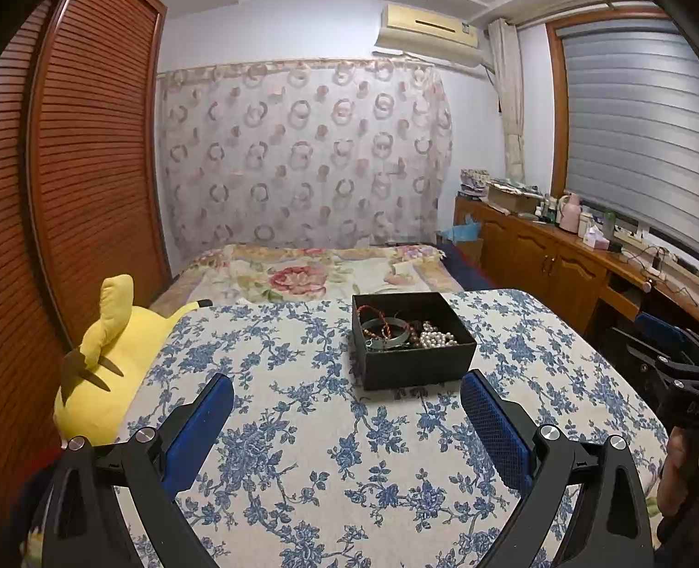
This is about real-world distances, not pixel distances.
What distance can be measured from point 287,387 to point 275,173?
1.97 m

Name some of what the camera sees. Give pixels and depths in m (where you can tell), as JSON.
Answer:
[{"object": "open black box", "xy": [417, 366], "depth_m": 0.291}, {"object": "blue floral tablecloth", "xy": [330, 446], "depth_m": 0.234}, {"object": "yellow plush toy", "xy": [114, 364], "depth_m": 0.413}, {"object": "pearl string", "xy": [436, 338]}, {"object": "floral cover", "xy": [316, 274], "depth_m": 1.277}, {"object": "grey bangle", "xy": [385, 329]}]

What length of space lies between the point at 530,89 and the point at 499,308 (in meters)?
2.23

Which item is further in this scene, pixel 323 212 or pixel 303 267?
pixel 323 212

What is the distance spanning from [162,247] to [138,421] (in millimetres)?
1188

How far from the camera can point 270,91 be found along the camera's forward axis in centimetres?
168.4

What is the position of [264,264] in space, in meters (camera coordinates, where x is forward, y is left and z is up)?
(1.371, 0.424, 0.101)

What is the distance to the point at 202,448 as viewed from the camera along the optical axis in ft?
0.24

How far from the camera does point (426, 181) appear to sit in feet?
7.02

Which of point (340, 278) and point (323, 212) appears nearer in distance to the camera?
point (340, 278)

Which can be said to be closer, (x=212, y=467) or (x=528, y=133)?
(x=212, y=467)

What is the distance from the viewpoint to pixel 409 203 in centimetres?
221.2

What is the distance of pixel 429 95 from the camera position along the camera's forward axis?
6.065ft

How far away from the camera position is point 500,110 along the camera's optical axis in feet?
6.25

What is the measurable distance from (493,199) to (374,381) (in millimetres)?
1956

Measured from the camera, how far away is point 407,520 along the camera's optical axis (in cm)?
16.2

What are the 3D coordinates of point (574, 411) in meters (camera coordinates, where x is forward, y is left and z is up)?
(0.239, -0.280, -0.154)

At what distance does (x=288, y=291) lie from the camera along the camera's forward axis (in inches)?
44.00
